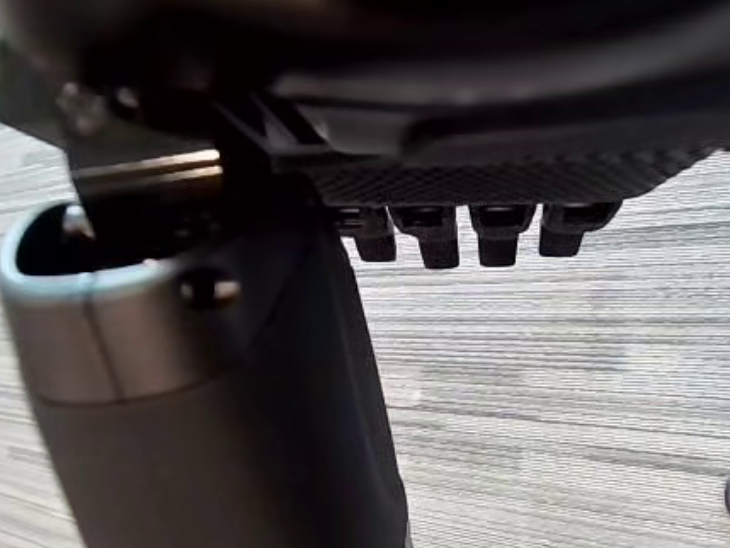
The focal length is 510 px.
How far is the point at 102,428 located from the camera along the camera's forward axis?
0.166ft

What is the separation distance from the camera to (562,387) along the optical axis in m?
0.563

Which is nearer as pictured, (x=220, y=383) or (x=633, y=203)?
(x=220, y=383)

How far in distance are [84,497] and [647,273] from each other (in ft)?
1.971

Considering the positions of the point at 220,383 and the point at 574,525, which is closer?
the point at 220,383

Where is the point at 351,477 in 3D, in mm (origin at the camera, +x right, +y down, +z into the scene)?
(-2, 25, 62)

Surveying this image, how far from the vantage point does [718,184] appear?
528 mm

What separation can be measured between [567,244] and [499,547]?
55.3cm

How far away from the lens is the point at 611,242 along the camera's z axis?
1.884 ft

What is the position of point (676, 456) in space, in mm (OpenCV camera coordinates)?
(327, 191, 483)

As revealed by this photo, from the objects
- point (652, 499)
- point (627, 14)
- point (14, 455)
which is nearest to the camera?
point (627, 14)

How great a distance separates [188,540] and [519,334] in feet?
1.947

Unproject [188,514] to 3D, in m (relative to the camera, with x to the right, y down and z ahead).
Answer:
(-0.017, 0.024, 0.052)

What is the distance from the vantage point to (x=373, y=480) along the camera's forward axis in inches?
2.60

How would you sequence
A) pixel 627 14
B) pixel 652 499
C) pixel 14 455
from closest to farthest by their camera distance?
1. pixel 627 14
2. pixel 652 499
3. pixel 14 455

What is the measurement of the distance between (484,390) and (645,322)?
0.675 ft

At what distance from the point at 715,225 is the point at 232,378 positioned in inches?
24.16

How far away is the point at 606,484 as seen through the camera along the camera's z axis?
51.2cm

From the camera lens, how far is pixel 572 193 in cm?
6.8

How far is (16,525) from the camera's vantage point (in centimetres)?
104.5

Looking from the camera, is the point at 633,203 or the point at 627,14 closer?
the point at 627,14

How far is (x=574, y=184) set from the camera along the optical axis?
6.5cm

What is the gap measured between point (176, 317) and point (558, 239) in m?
0.095
